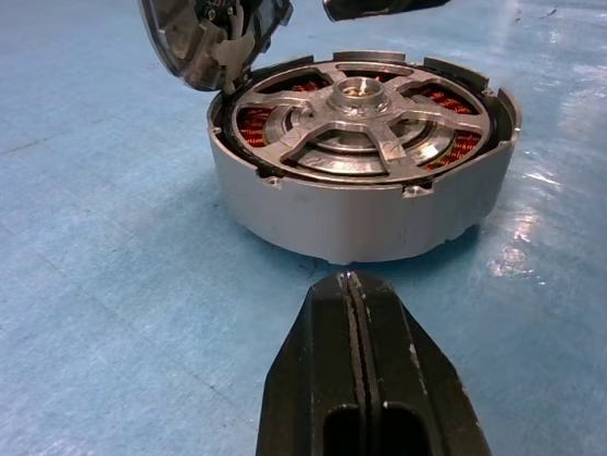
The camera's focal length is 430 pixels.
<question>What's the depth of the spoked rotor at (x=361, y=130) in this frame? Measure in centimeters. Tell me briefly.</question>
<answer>I'd estimate 13.0 cm.</answer>
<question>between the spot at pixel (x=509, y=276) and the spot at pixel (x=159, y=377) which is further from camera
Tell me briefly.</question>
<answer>The spot at pixel (x=509, y=276) is the farther one.</answer>
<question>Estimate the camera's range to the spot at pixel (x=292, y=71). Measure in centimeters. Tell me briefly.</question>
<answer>Its depth is about 16.3 cm.</answer>
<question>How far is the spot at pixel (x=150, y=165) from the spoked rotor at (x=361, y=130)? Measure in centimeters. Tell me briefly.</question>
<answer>approx 9.3 cm</answer>
